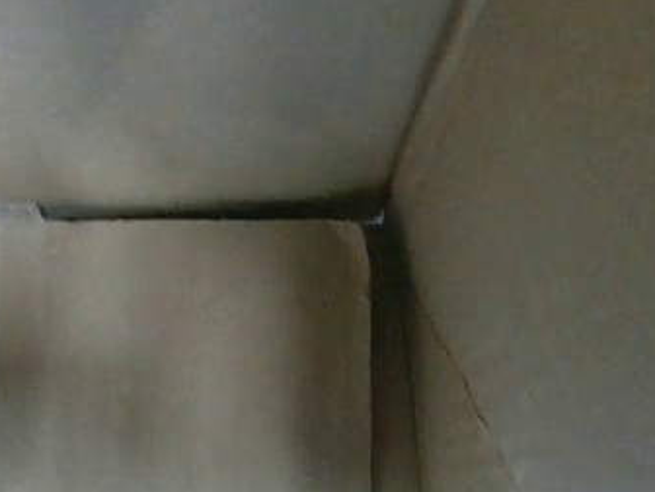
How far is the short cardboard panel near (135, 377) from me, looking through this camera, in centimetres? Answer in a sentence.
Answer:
Relative to the camera, the short cardboard panel near (135, 377) sits at a depth of 14.1 centimetres.
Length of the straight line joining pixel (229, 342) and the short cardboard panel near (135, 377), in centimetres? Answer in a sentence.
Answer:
In the real scene, pixel (229, 342) and the short cardboard panel near (135, 377) are separated by 1.7 centimetres, point to point.
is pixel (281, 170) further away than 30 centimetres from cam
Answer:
no
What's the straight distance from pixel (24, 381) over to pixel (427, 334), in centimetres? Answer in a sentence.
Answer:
The vector from pixel (24, 381) to pixel (427, 334) has a length of 6.8 centimetres.
